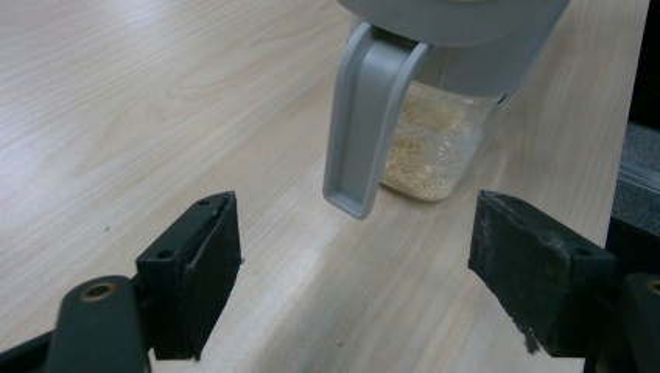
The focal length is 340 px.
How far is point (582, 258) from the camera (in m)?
0.062
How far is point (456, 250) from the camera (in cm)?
16.1
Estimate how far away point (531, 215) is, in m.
0.080
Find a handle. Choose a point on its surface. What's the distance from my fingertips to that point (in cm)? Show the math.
Where the fingertips would meet: at (359, 209), depth ≈ 11.4 cm
Handle: at (382, 59), depth ≈ 10.2 cm
Forward = object depth - fingertip depth = 10.2 - 11.4 = -1.2 cm
Right of the fingertips ≈ 0.6 cm
Down from the fingertips ≈ -4.6 cm
Total distance = √(forward² + right² + down²) = √((-1.2)² + 0.6² + (-4.6)²) = 4.8 cm
